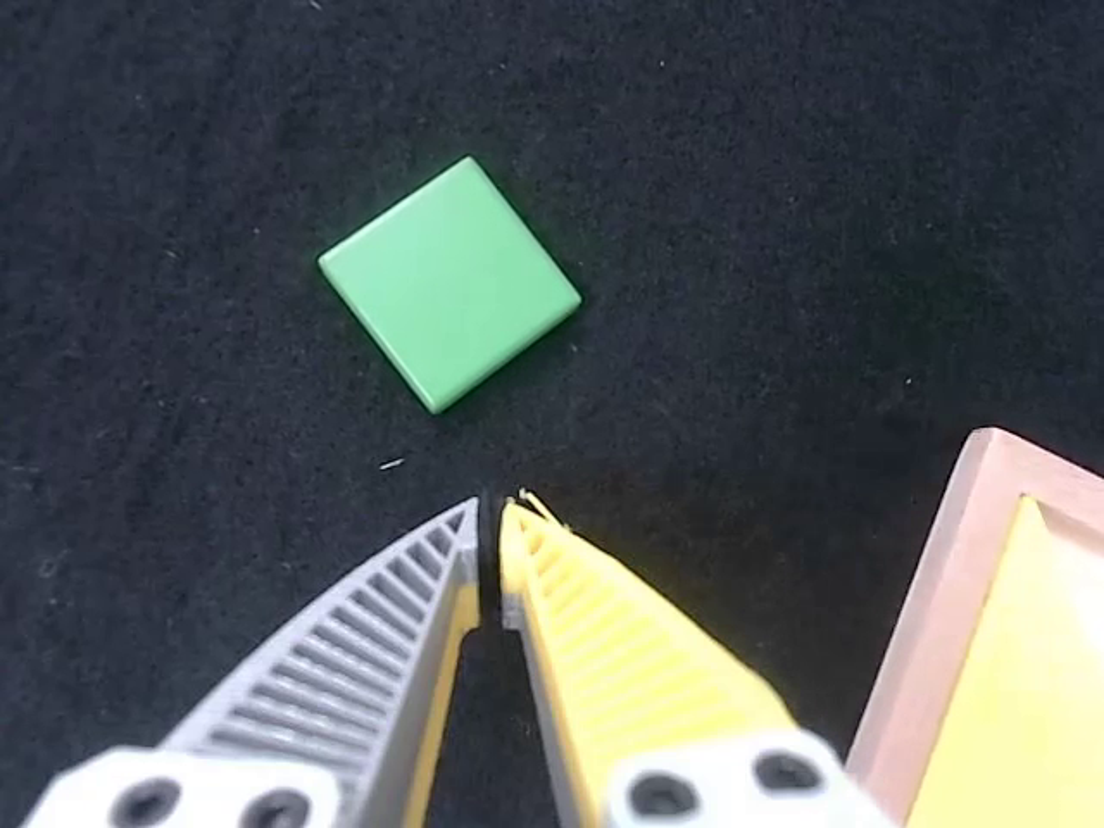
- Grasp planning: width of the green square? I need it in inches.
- 1.4 inches
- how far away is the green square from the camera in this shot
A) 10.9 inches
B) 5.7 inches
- B
